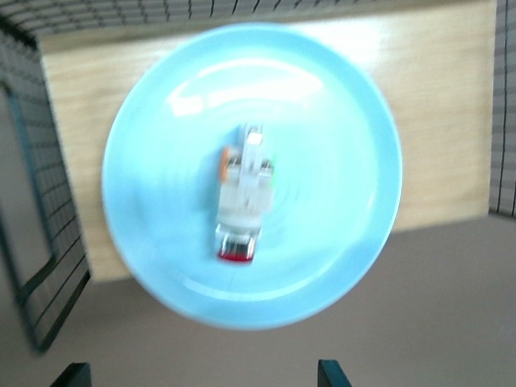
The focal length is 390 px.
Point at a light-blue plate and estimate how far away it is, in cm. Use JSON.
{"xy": [327, 181], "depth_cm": 25.5}
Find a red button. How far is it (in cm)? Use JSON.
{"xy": [235, 256], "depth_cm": 22.8}
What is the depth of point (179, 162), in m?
0.24
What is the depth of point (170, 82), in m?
0.22
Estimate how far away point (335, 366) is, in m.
0.14
